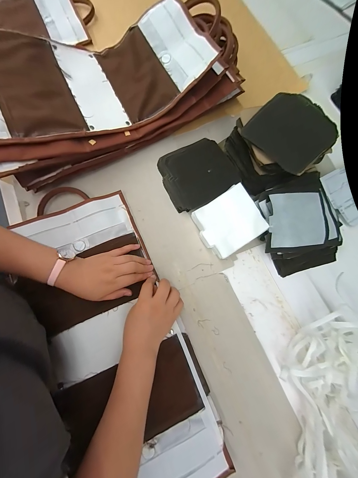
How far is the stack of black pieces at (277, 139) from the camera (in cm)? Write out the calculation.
Edges: (242, 183), (335, 123)
Physical size ≈ 22.9 cm
Size in the image = √((335 - 242)² + (183 - 123)²) = 111 px
Focal length ≈ 200 px
Depth = focal length · physical size / size in the image = 200 · 22.9 / 111 = 41.3 cm
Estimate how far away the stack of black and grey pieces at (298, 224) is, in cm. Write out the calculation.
Edges: (280, 185), (316, 267)
Physical size ≈ 18.4 cm
Size in the image = √((316 - 280)² + (267 - 185)²) = 90 px
Depth = focal length · physical size / size in the image = 200 · 18.4 / 90 = 40.9 cm
